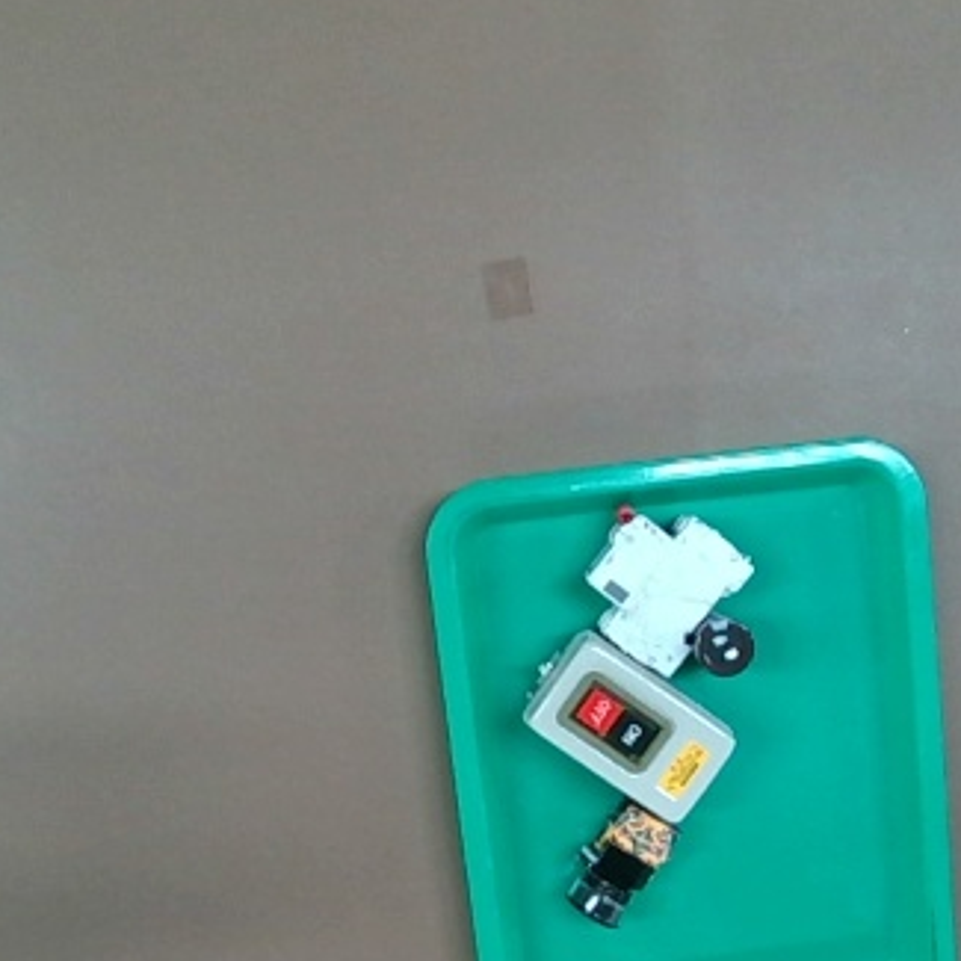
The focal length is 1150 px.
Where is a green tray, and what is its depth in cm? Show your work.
Pixel: (790, 926)
Endpoints: (458, 786), (940, 732)
Size in the image = √((940 − 458)² + (786 − 732)²) = 485 px
Physical size ≈ 26.4 cm
Depth = focal length × physical size ÷ size in the image = 1150 × 26.4 ÷ 485 = 62.6 cm
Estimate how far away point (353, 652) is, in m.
0.627
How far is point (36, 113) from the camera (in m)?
0.583
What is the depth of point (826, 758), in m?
0.643
